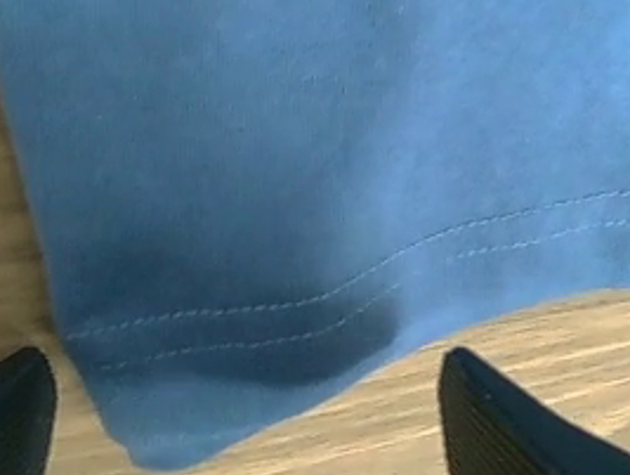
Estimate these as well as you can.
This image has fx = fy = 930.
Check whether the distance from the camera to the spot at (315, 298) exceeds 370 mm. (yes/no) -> No.
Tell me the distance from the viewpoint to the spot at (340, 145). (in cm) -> 14.3 cm.
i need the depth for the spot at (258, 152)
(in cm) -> 13.8 cm.
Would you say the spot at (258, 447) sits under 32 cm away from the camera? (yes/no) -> Yes.
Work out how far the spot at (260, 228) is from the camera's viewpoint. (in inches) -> 5.7 in.
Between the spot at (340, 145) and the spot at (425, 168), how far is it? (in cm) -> 1.8 cm.
